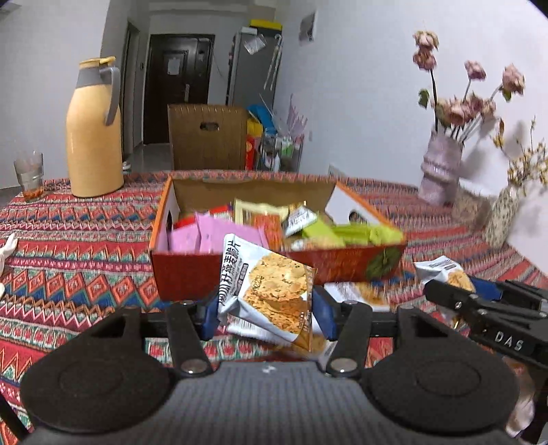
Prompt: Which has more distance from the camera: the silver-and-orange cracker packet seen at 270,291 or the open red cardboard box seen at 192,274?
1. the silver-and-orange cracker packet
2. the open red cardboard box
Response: 2. the open red cardboard box

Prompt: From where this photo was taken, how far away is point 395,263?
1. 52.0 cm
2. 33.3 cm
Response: 2. 33.3 cm

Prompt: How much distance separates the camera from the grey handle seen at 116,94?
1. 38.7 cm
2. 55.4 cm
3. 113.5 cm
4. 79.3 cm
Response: 1. 38.7 cm

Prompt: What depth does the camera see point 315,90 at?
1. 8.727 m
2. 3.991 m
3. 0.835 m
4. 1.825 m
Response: 4. 1.825 m

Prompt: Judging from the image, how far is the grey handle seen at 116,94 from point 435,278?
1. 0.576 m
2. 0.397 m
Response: 1. 0.576 m

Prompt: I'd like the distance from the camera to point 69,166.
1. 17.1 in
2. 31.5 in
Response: 1. 17.1 in

